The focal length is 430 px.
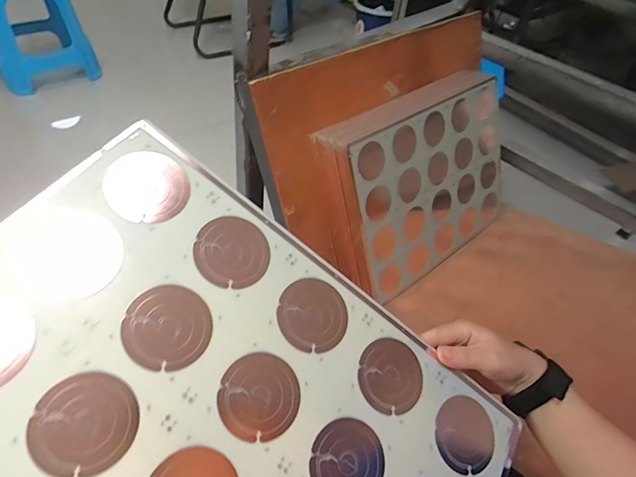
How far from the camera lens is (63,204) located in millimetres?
327

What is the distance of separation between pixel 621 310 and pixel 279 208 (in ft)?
2.16

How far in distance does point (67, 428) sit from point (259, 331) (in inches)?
5.64

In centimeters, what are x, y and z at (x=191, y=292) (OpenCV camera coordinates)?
(-10.0, 4.3, 33.8)

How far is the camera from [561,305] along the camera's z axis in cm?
78.0

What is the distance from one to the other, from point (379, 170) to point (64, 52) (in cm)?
157.9

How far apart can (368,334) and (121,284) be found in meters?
0.21

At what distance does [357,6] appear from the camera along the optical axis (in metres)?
1.97

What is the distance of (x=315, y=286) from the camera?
379 millimetres

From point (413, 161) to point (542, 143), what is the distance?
1332 mm

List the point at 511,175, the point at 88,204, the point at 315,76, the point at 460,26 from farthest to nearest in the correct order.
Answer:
1. the point at 511,175
2. the point at 460,26
3. the point at 315,76
4. the point at 88,204

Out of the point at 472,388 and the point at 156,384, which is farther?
the point at 472,388

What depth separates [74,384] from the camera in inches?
11.34

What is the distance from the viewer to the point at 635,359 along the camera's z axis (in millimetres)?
705

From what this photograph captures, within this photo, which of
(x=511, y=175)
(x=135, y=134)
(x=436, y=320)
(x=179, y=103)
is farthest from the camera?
(x=179, y=103)

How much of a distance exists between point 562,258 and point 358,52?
61.4 centimetres

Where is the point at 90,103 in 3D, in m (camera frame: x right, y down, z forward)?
(-1.130, -0.672, 2.119)

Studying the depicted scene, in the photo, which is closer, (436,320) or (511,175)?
(436,320)

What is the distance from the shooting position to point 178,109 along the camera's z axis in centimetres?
251.2

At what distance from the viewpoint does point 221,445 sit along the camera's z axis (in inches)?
12.15

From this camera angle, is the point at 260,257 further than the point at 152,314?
Yes

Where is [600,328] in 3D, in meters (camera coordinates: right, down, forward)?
(0.496, 0.158, 0.749)

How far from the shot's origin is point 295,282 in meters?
0.37
